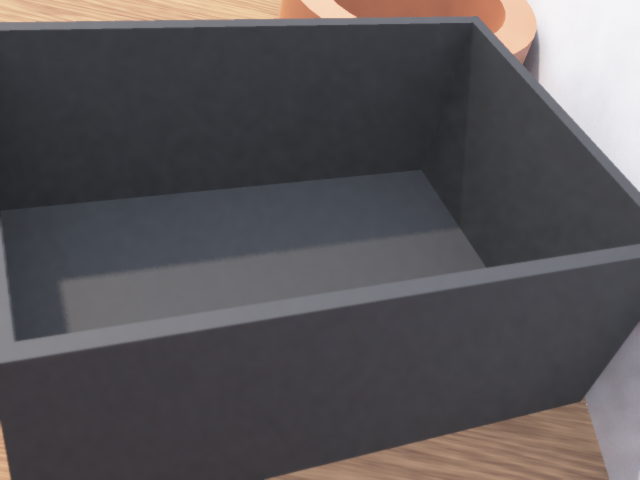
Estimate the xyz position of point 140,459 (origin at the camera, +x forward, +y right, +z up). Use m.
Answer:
(0.169, -0.039, -0.048)

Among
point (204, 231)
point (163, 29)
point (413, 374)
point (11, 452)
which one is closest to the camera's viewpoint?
point (11, 452)

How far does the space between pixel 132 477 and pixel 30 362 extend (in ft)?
0.17

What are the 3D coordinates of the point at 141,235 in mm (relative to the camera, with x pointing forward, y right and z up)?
(246, -57, 1)

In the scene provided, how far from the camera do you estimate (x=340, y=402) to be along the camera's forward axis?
0.599ft

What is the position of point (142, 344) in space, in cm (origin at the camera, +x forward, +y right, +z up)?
(14.1, -3.2, -1.9)

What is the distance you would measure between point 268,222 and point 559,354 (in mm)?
105

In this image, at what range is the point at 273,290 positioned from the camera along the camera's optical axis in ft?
0.79

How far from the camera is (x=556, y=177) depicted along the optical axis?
0.23 m

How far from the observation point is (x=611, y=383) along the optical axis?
0.22m

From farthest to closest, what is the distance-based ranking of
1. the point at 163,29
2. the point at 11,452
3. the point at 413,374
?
the point at 163,29, the point at 413,374, the point at 11,452

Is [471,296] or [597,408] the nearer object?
[471,296]

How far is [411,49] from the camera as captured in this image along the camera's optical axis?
255 mm

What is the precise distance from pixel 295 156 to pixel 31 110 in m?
0.09

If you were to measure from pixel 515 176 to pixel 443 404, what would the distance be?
0.267 ft

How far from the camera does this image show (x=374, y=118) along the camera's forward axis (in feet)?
0.89

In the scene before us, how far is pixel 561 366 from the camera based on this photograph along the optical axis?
0.21 metres

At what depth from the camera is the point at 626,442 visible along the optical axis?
21.1 cm

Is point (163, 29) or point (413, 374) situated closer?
point (413, 374)

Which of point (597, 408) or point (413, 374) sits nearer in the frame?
point (413, 374)

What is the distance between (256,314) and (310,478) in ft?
0.23

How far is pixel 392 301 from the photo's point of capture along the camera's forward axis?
160 mm

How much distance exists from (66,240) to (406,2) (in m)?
0.19
